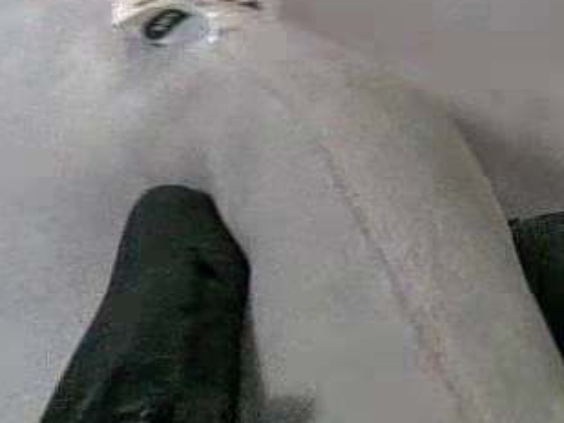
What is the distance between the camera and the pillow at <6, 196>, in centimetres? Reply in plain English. The pillow at <6, 196> sits about 12.3 centimeters away.
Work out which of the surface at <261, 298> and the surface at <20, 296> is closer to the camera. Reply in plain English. The surface at <261, 298>, it seems.
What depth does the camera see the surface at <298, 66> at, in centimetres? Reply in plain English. The camera is 9.0 centimeters from the surface at <298, 66>.
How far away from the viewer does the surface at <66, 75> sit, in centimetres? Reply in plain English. Looks like 12.0 centimeters.
